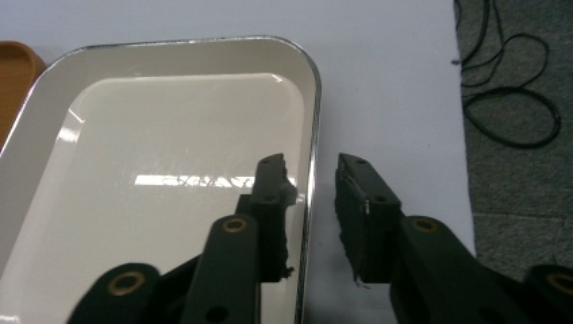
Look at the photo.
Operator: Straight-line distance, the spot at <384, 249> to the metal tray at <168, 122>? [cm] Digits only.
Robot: 12.3
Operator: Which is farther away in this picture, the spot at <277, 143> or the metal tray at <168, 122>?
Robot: metal tray at <168, 122>
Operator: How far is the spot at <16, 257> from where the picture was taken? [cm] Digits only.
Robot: 13.8
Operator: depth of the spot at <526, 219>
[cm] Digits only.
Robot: 64.0
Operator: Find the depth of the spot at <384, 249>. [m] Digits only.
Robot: 0.072
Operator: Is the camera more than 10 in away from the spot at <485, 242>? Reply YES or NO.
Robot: YES
